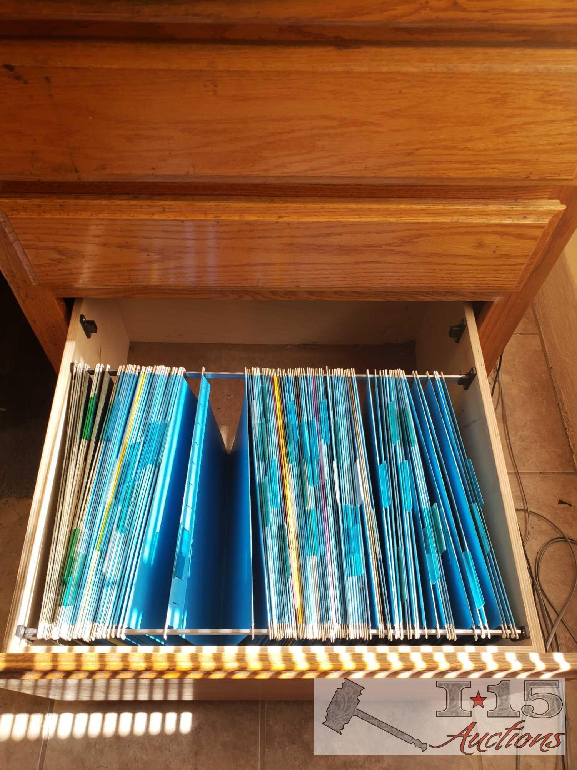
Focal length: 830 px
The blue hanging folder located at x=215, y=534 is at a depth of 0.88 m.
